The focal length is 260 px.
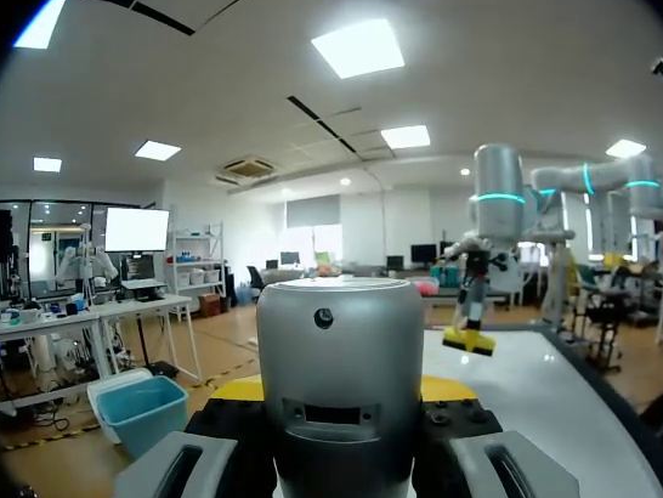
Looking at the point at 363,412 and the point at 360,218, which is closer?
the point at 363,412

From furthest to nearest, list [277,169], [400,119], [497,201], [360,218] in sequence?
[360,218] > [277,169] > [400,119] > [497,201]

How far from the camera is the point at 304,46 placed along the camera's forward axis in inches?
61.43

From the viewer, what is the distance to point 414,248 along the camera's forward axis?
4708mm

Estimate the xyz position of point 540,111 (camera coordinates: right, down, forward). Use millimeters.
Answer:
(2336, -1657, 1883)

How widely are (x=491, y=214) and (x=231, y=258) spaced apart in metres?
5.49

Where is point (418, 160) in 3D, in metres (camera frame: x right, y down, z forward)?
(1.373, -1.440, 3.816)

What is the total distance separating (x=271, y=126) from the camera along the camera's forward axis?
2.90 meters

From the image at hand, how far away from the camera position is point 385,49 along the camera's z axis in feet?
4.97

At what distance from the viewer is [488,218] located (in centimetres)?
40.1

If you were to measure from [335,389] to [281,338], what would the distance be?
0.068 feet

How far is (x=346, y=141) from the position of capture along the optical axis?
345.8 centimetres

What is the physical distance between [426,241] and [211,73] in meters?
4.45

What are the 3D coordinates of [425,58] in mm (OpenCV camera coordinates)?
(750, -1630, 1628)

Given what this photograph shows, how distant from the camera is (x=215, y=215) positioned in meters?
5.08

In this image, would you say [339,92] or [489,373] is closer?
[489,373]

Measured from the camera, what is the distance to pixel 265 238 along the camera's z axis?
6025 millimetres

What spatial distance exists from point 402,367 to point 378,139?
12.267ft

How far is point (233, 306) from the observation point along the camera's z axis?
500.0 centimetres

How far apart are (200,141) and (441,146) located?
3454 millimetres

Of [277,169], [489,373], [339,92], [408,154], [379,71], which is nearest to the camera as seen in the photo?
[489,373]

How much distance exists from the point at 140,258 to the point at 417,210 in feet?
15.10

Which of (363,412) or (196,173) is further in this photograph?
(196,173)
